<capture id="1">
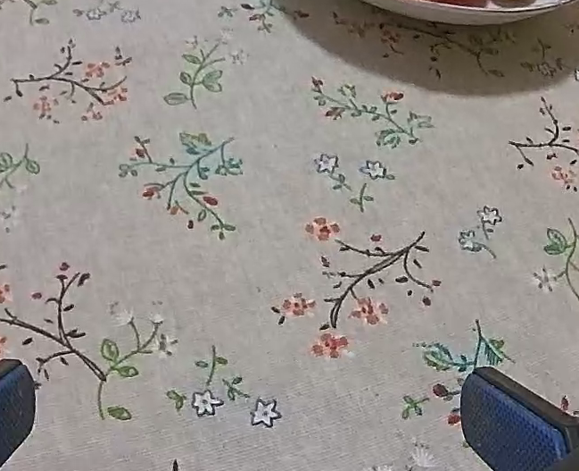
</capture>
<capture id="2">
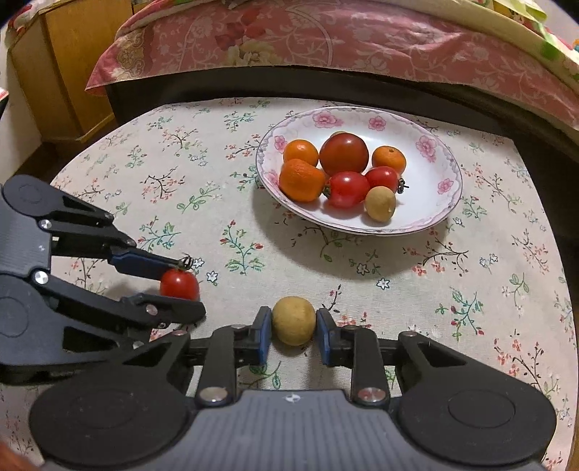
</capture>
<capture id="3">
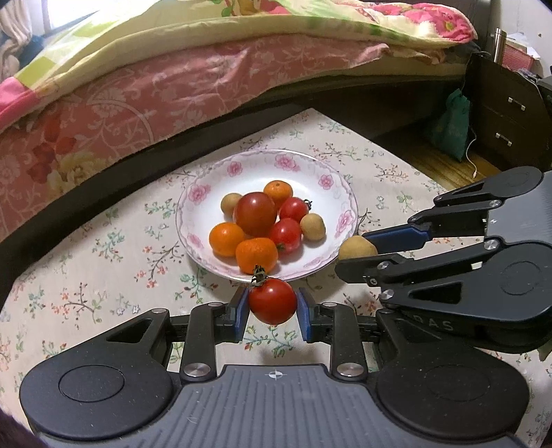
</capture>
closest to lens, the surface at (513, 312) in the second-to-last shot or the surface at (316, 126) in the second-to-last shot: The surface at (513, 312) in the second-to-last shot
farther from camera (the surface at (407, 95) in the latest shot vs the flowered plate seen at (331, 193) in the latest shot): The surface at (407, 95) in the latest shot
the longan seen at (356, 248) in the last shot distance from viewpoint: 17 cm
